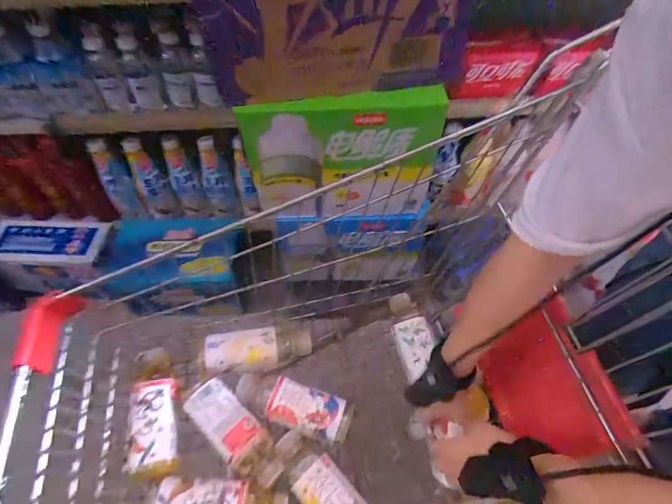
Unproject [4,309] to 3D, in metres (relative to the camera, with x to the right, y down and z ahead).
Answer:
(-0.933, 0.161, 1.069)

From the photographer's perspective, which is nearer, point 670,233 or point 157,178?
point 670,233

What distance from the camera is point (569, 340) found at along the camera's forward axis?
416mm

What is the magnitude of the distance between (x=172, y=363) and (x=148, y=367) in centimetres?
3.7

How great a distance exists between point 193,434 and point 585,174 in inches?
24.39

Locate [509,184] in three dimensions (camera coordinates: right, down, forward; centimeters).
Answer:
(24.6, -9.5, 53.9)

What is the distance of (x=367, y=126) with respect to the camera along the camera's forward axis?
0.59 m

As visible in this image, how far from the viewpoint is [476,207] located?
1.842ft

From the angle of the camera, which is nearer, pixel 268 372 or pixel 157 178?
pixel 268 372

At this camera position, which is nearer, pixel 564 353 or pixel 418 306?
pixel 564 353

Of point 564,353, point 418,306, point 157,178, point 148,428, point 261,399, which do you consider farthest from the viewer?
point 157,178

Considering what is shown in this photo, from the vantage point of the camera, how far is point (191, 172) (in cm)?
100.6

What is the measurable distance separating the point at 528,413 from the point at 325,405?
0.911 ft

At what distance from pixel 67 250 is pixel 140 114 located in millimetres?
443

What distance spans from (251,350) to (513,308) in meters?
0.40

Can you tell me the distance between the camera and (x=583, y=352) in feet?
1.32

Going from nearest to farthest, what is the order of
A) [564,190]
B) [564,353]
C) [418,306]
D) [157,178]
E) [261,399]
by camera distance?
1. [564,190]
2. [564,353]
3. [261,399]
4. [418,306]
5. [157,178]

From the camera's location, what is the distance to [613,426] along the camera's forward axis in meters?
0.38

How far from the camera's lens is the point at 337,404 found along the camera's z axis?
0.58 meters

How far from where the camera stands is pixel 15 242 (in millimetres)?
1007

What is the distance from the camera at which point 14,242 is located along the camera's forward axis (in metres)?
1.01

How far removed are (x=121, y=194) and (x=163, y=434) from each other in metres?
0.74

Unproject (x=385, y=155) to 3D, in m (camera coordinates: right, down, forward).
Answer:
(0.084, -0.165, 0.651)
